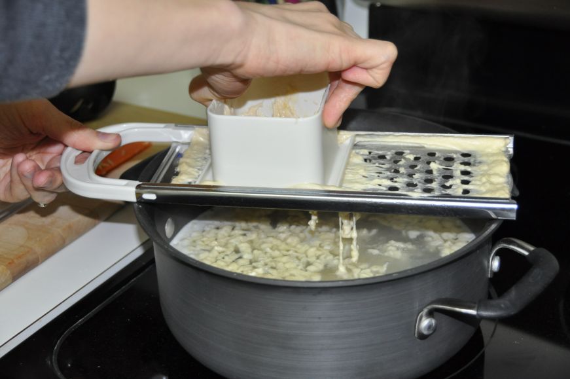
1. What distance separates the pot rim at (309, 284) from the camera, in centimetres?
It's about 66.3 centimetres away.
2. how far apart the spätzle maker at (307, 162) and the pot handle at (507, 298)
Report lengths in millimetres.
Around 179 millimetres.
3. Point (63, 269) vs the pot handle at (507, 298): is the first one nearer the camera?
No.
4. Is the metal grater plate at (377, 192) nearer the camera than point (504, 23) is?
Yes.
